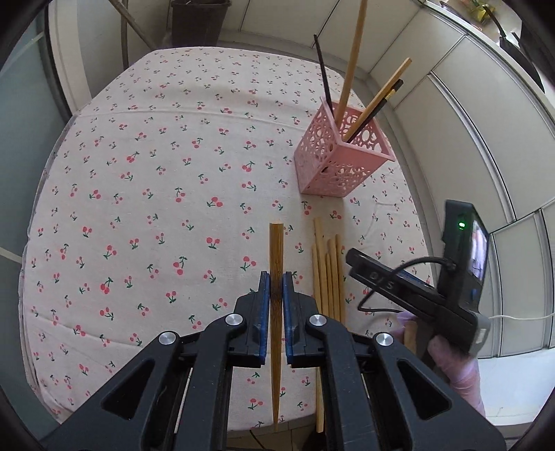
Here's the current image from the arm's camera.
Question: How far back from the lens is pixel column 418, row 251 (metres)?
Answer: about 0.310m

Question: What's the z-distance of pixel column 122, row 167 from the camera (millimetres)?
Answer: about 205mm

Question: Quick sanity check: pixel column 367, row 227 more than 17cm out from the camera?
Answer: yes

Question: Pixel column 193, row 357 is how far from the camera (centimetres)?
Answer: about 6.1cm

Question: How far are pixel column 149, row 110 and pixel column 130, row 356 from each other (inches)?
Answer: about 12.6in

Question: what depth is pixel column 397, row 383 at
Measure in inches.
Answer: about 1.6in

